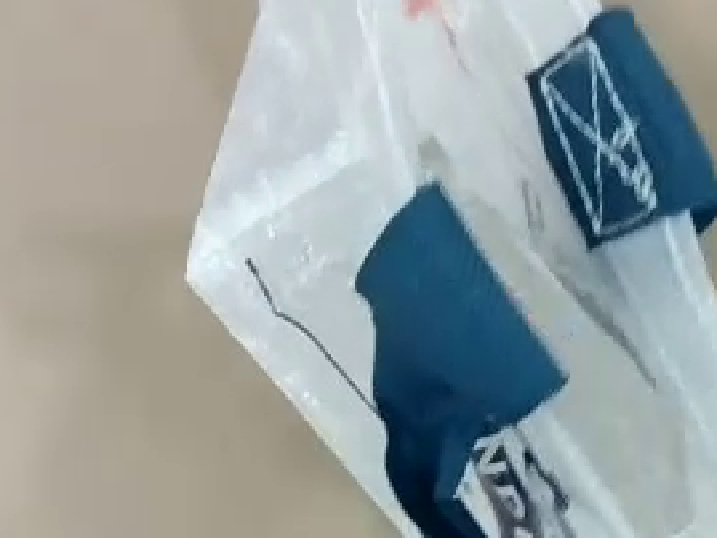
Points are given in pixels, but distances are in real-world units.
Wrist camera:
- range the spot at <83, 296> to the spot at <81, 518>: 100 millimetres.
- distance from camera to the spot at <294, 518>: 430 millimetres.
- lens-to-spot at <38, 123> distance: 428 millimetres.
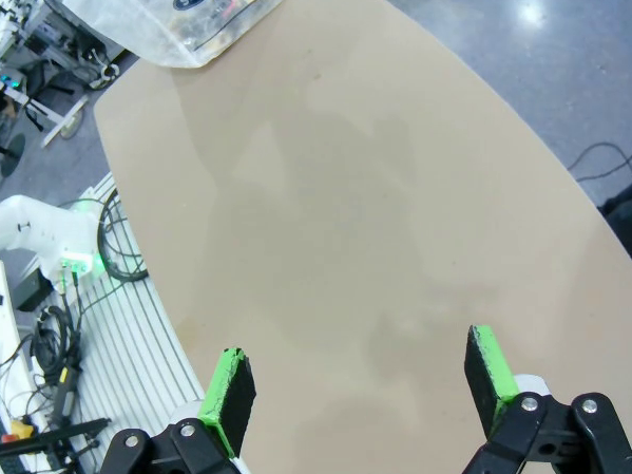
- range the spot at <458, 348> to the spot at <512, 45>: 970 millimetres.
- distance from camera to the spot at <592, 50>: 845 millimetres.
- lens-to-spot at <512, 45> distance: 933 millimetres.
